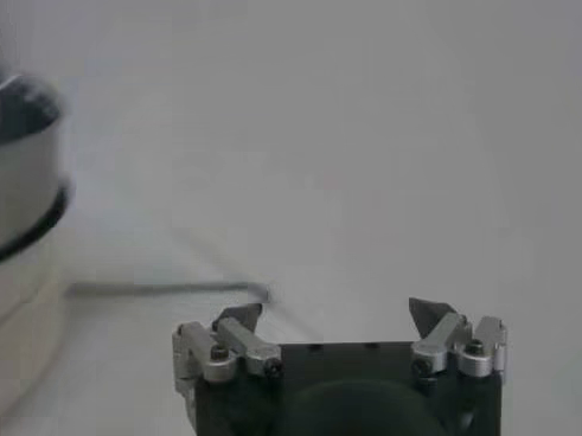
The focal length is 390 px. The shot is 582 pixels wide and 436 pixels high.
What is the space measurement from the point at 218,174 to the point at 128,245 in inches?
5.78

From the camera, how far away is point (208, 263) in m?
0.53

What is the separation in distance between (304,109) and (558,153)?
0.25m

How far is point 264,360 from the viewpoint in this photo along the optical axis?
139 mm

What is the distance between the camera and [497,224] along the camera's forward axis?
1.071 feet

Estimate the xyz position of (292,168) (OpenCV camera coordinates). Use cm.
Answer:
(0.2, -5.7, 46.4)

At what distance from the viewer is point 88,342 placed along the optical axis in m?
0.39

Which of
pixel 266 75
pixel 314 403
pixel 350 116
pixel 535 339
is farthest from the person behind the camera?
pixel 266 75

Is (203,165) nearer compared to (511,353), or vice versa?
(511,353)

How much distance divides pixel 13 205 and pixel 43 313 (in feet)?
0.59

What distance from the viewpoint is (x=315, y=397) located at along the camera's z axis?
12.1 centimetres

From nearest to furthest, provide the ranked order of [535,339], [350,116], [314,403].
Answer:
[314,403] < [535,339] < [350,116]

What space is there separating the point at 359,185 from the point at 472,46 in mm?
164

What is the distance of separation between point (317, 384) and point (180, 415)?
259 millimetres

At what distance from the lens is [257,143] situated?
48.8cm

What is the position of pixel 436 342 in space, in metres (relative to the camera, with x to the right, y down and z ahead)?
(0.058, 0.050, 0.151)

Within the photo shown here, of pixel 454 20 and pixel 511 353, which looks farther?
pixel 511 353

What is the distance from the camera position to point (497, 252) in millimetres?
333

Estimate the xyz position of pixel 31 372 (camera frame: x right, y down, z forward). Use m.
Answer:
(-0.218, 0.131, 0.350)

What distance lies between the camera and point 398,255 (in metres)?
0.40

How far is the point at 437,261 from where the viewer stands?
37.3 centimetres

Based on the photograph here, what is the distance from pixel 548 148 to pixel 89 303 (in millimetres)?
454
